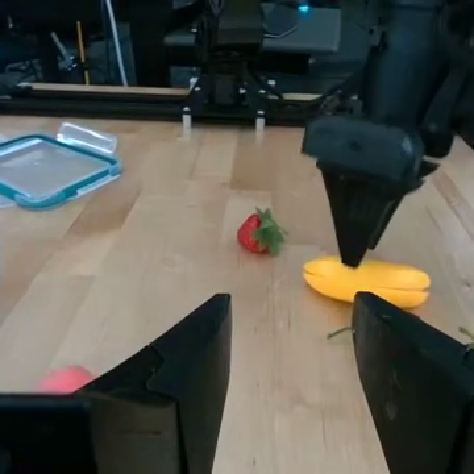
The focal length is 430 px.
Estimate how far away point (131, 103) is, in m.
0.656
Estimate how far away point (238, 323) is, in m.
0.302
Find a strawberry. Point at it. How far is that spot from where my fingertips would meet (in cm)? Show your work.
Where the fingertips would meet: pixel (285, 316), depth ≈ 11.0 cm
Strawberry: pixel (261, 236), depth ≈ 35.7 cm
Forward = object depth - fingertip depth = 35.7 - 11.0 = 24.7 cm
Right of the fingertips ≈ 0.2 cm
Down from the fingertips ≈ -2.3 cm
Straight-line distance = √(forward² + right² + down²) = √(24.7² + 0.2² + (-2.3)²) = 24.8 cm
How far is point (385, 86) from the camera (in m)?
0.250
